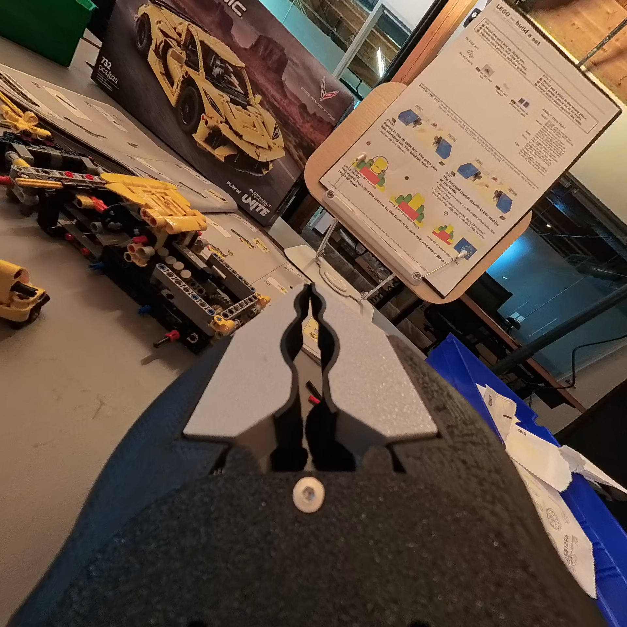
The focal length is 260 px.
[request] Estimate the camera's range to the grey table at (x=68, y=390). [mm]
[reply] 141
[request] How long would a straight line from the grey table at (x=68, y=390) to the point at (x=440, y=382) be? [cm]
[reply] 18
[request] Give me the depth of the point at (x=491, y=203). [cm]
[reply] 43
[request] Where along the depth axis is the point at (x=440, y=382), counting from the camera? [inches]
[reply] 3
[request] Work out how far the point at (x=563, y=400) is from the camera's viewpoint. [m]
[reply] 1.61
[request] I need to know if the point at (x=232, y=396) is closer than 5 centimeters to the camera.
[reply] No
